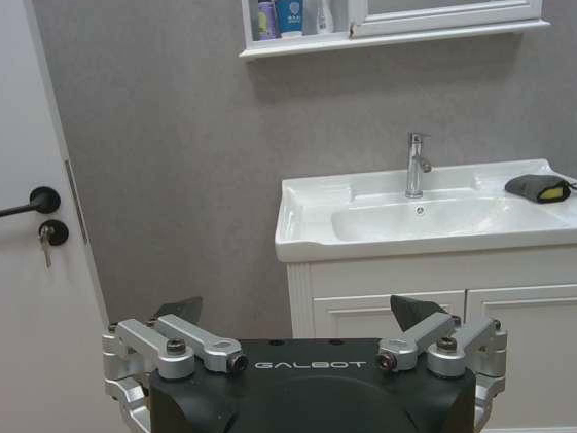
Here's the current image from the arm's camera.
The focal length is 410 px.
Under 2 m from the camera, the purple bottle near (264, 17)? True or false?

True

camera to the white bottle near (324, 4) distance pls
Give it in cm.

Roughly 107.8 cm.

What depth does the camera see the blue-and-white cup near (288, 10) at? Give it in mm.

1058 mm or so.

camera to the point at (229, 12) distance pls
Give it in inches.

Depth: 45.5 in.

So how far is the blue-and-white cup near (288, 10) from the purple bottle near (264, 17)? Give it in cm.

I'd say 6.5 cm.

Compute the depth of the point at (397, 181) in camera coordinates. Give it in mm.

Around 1266 mm.

